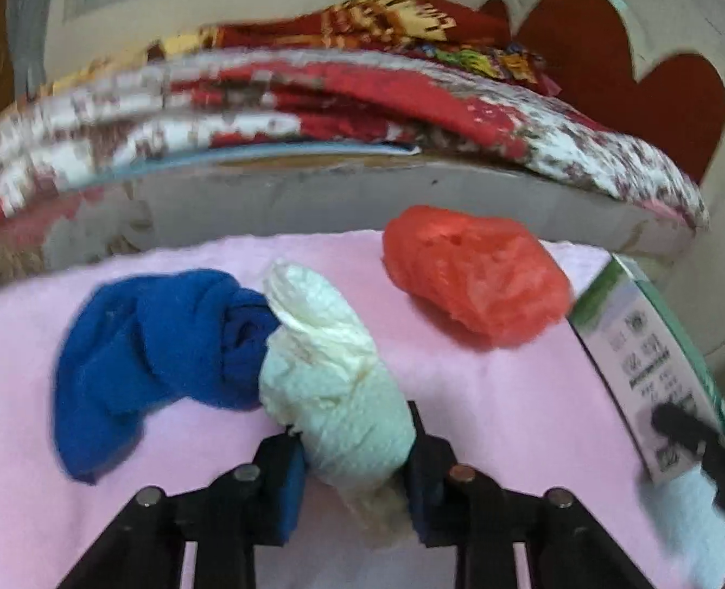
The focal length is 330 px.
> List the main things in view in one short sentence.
A rolled blue cloth, a crumpled whitish bundle, a crumpled red bundle, a green and white box, patterned fabric and a black gripper are in view.
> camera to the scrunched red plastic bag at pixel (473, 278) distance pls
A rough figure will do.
5 inches
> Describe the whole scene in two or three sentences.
A black gripper reaches over a pink cloth surface with its jaws around a crumpled whitish bundle. A rolled blue cloth lies to the left, while a crumpled red bundle and a green and white box sit to the right. Behind them is a pale ledge draped with red, white and brown patterned fabric.
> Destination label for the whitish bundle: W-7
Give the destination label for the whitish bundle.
W-7
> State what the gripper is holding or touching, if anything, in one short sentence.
The gripper's jaws are around a crumpled, whitish bundle.
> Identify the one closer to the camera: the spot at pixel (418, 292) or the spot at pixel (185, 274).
the spot at pixel (185, 274)
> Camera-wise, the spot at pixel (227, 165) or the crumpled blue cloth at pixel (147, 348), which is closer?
the crumpled blue cloth at pixel (147, 348)
